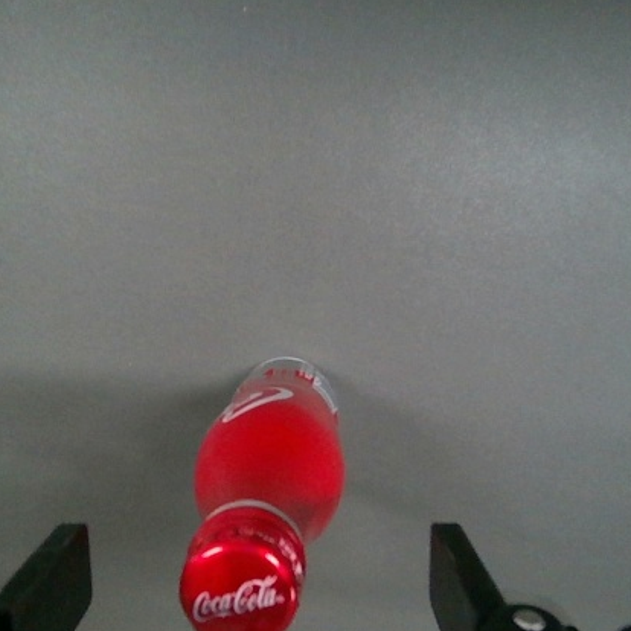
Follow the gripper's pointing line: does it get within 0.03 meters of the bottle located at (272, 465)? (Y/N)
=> Y
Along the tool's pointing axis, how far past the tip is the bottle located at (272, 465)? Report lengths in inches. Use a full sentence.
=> Only counting the approach direction, the bottle located at (272, 465) is forward of the fingertip plane by 0.6 inches.
